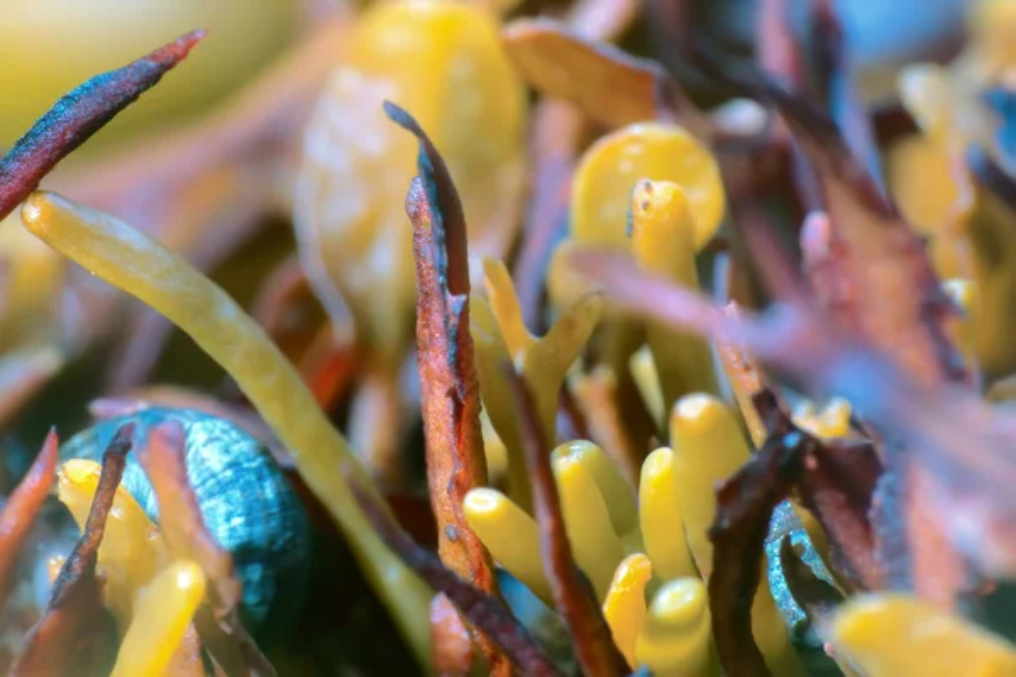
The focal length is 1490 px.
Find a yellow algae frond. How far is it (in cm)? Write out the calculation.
Position in the image: (249, 373)
Opposite edges: (49, 193), (429, 654)
Apparent size = √((429 - 49)² + (654 - 193)²) = 597 px
Physical size ≈ 1.9 cm
Depth = focal length · physical size / apparent size = 1490 · 1.9 / 597 = 4.7 cm
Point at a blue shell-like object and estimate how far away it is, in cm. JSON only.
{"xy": [227, 506], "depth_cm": 4.7}
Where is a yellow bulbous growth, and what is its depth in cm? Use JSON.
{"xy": [637, 165], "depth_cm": 5.5}
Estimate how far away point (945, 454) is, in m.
0.038
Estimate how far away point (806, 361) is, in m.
0.040
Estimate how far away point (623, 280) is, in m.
0.040
